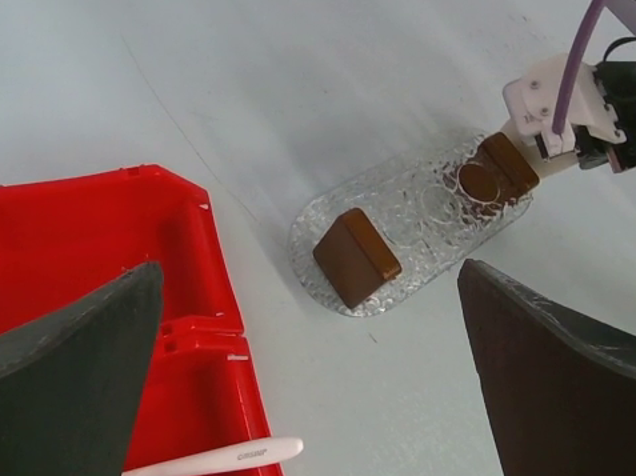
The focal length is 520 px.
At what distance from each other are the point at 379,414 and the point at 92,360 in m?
0.337

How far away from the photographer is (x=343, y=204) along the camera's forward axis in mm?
476

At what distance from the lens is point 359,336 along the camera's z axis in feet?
1.412

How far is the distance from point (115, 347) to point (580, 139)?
1.124 ft

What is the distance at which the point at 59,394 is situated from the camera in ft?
0.301

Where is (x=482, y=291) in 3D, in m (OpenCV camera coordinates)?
(0.042, 0.013, 0.133)

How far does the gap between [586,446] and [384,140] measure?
0.461 m

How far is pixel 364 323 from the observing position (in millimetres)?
436

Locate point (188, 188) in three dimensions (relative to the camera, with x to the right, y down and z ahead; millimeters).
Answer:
(-96, -37, 385)

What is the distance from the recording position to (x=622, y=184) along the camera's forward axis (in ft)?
1.951

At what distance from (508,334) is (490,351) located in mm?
14

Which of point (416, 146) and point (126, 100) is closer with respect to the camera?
point (126, 100)

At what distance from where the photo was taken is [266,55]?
20.76 inches

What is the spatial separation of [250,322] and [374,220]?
5.83 inches

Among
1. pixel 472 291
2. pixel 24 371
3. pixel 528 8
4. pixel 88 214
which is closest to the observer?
pixel 24 371

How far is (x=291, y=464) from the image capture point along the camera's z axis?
377 millimetres

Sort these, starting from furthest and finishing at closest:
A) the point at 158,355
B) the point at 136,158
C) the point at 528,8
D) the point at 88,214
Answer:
the point at 528,8 → the point at 136,158 → the point at 88,214 → the point at 158,355

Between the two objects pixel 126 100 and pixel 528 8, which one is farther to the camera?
pixel 528 8

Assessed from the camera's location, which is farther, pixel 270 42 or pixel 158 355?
pixel 270 42

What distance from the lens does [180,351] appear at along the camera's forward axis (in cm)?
31.4

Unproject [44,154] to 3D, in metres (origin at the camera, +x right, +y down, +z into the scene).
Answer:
(-0.223, -0.069, 0.420)

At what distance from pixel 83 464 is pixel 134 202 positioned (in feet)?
0.966

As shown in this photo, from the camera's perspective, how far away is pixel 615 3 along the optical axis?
2.617 ft
